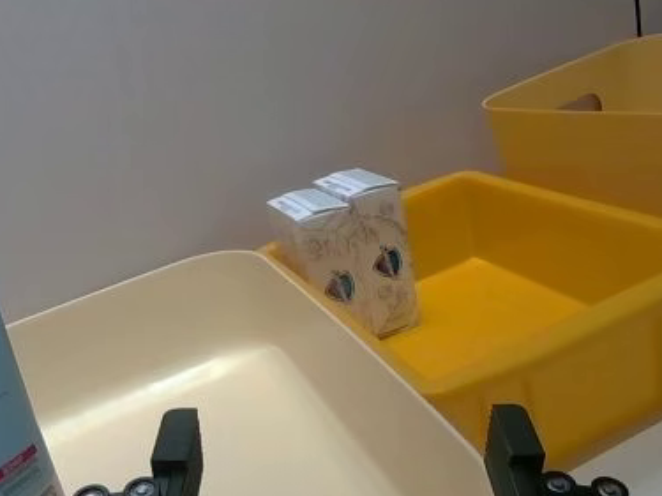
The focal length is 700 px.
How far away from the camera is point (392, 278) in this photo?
17.67 inches

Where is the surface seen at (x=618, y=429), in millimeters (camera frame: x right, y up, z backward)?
(138, -87, -329)

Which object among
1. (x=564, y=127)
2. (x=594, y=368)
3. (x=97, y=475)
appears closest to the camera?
(x=594, y=368)

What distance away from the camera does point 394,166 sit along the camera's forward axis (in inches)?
21.00

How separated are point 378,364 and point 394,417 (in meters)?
0.023

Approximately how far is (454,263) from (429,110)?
0.117 m

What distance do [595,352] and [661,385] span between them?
58mm

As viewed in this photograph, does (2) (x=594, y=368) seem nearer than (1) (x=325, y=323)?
Yes

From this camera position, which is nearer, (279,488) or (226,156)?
(279,488)

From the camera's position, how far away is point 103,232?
45.7 centimetres

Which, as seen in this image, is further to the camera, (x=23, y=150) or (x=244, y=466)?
(x=23, y=150)

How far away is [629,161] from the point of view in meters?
0.397

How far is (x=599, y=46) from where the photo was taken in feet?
1.910

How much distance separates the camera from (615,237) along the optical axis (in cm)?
39.2

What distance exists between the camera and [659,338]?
31.9 centimetres

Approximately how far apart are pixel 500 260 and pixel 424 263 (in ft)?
0.183

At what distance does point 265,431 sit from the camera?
1.299 feet

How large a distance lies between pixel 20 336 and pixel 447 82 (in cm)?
35.2

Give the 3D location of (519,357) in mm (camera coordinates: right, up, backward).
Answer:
(78, -45, -285)

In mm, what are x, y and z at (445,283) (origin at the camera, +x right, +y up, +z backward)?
(84, -26, -512)

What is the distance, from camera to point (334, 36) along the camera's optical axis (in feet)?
1.607

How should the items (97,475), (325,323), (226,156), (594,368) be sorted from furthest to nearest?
1. (226,156)
2. (97,475)
3. (325,323)
4. (594,368)

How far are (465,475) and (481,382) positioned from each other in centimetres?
5.4
